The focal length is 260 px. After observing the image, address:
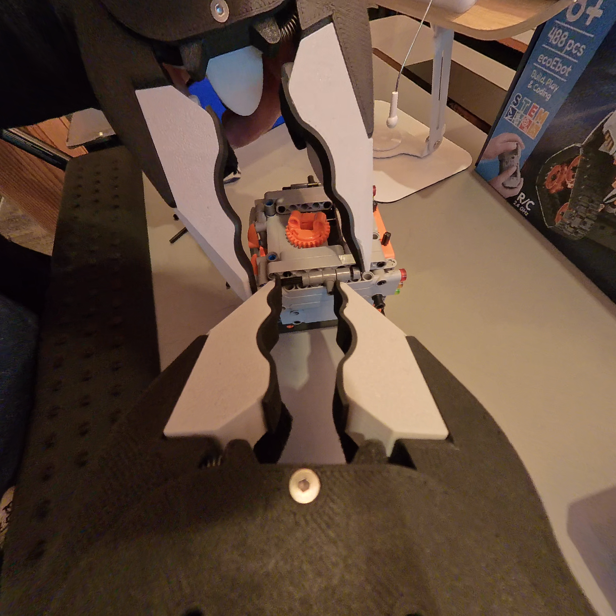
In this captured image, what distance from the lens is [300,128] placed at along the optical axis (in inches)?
4.38

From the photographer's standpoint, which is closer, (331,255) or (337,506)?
(337,506)

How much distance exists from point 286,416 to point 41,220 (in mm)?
861

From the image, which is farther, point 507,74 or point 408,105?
point 507,74

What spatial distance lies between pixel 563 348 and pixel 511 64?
4.094 feet

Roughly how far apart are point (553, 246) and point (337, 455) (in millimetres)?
308

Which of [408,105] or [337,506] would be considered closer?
[337,506]

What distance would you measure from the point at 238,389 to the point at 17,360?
256mm

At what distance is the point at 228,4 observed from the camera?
0.283 feet

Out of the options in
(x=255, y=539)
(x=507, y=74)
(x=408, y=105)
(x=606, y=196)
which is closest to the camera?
(x=255, y=539)

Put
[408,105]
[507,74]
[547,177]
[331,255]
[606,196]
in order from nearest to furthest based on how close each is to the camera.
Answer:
[331,255] < [606,196] < [547,177] < [408,105] < [507,74]

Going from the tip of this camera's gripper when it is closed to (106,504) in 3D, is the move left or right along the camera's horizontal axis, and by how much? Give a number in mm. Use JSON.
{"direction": "left", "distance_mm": 39}

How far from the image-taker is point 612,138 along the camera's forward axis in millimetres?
205

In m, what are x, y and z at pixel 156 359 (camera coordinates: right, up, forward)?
(-0.138, -0.047, 0.236)

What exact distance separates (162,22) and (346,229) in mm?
100

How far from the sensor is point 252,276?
0.13m

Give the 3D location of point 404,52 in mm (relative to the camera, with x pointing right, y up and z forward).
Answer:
(203, 540, 545)

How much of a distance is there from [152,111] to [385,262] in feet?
0.42

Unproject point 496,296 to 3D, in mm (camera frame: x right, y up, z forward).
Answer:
(183, 11, 252)

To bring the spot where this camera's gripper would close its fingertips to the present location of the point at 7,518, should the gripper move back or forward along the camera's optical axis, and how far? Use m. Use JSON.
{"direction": "forward", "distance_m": 0.021}

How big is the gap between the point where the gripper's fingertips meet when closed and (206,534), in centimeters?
12.3

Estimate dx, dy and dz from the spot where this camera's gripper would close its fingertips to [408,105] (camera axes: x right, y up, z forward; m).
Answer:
(0.170, 0.327, 0.285)

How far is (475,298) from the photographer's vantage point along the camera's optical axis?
9.93 inches

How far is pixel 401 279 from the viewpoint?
0.520 feet

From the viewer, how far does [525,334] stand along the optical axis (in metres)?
0.23

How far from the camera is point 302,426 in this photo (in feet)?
0.68

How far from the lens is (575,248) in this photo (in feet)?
0.84
